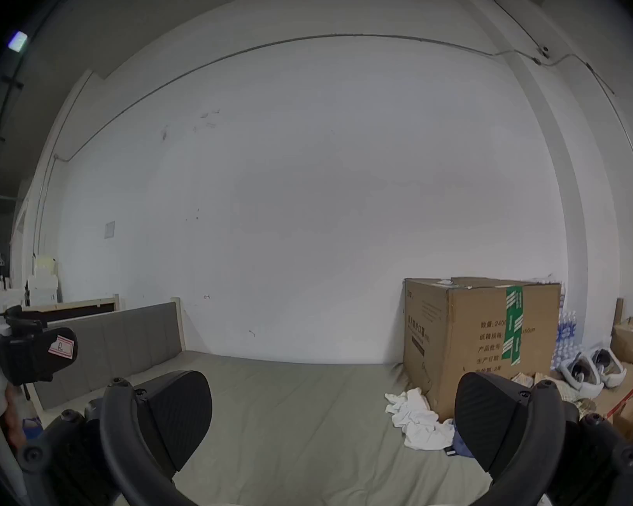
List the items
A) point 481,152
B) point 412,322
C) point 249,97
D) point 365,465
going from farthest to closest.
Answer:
point 249,97, point 481,152, point 412,322, point 365,465

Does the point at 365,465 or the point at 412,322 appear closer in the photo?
the point at 365,465

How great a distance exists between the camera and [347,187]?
1.25m

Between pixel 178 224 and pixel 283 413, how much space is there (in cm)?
144.3

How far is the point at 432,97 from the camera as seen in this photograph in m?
1.18

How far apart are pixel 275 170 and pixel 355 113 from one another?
65.7 cm

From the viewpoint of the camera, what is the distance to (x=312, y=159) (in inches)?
51.45

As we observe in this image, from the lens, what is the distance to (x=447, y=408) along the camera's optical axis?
1.700 ft

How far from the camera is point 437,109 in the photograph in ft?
3.85

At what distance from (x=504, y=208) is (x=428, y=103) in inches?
34.47

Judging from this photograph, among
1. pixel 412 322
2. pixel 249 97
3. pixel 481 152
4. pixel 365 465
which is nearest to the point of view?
pixel 365 465

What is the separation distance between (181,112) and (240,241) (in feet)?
5.00

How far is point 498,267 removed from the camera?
1055 millimetres

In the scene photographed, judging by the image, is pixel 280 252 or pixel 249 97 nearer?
pixel 280 252

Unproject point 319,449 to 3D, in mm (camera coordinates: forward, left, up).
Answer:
(484, 3, -580)

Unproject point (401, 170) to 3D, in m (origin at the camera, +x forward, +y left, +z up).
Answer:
(1.202, -0.498, 0.505)

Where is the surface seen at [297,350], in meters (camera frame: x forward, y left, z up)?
(1.233, 0.118, -0.578)

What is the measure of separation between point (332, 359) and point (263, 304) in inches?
20.60

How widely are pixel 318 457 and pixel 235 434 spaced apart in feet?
0.95

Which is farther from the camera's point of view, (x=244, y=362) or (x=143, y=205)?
(x=143, y=205)

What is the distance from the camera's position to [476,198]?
1.10m

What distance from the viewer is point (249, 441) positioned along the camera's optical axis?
0.51 metres

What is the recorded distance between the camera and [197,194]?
144.1cm
